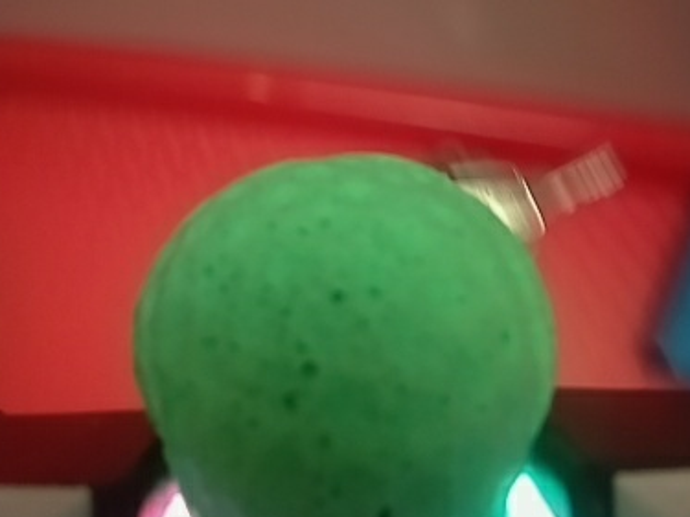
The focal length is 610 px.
the depth at point <57, 304>? Measure in m. Around 0.197 m
I need to know: is point <173, 78> over 0.1 m from the camera? Yes
Is the red tray at <4, 240> more distant from the camera than 0.35 m? No
please estimate depth for point <633, 160>
Measure in m. Around 0.207 m
